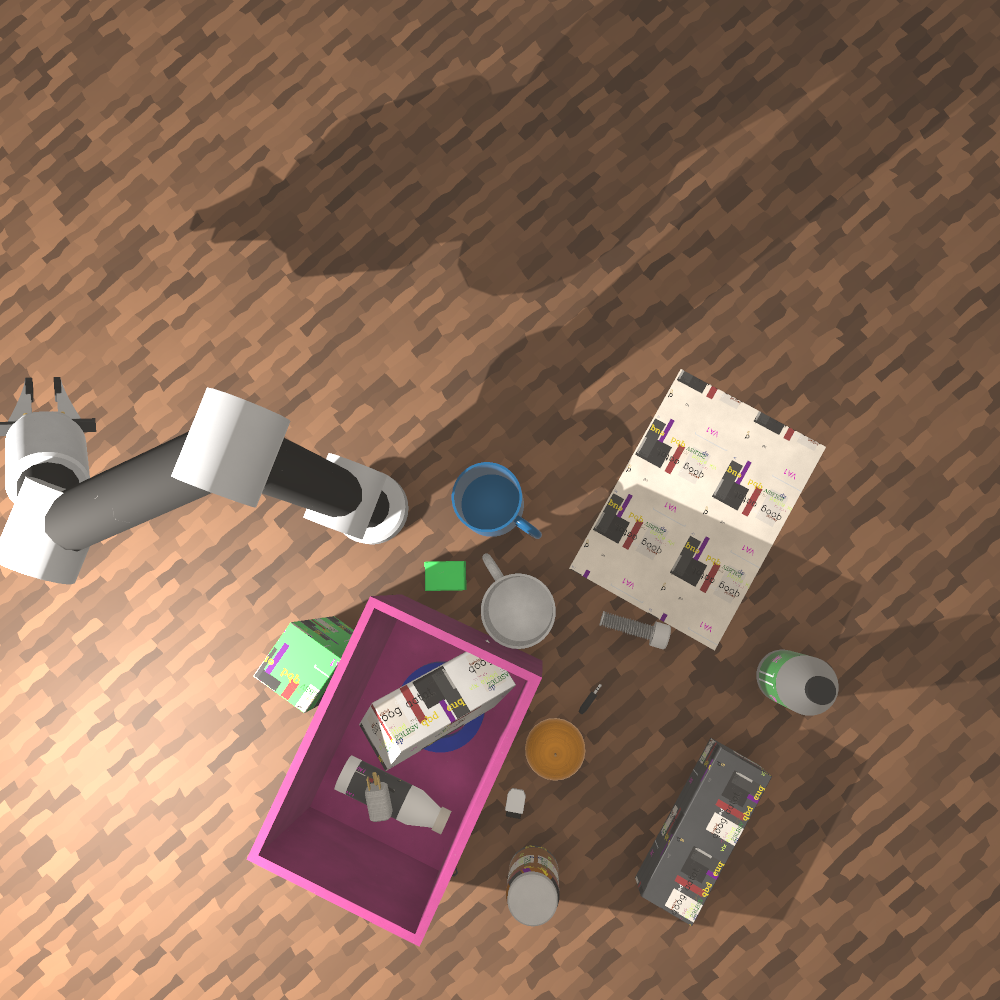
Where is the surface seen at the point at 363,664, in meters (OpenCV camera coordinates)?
(-0.159, 0.192, 1.103)

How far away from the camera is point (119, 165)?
1291 millimetres

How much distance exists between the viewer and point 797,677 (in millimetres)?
1052

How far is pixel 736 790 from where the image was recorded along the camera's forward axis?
110.6 cm

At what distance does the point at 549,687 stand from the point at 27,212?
95.3 centimetres

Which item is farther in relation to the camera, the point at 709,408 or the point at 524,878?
the point at 709,408

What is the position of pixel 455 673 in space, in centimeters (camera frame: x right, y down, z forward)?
(-5.1, 19.8, 107.7)

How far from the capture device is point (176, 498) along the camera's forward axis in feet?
2.552

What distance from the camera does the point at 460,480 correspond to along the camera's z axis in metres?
1.137

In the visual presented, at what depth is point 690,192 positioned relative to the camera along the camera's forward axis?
124.9cm

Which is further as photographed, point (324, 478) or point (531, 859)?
point (531, 859)

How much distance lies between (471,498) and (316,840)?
45.2cm

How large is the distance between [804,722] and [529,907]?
409mm

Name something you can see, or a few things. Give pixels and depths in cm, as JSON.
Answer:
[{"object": "plug", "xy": [515, 803], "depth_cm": 118.0}, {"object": "mug", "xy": [490, 501], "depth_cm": 122.1}]

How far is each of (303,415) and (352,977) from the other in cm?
71.4

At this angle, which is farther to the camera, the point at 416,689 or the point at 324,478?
the point at 416,689

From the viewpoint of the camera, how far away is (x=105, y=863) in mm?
1207

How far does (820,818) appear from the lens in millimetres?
1170
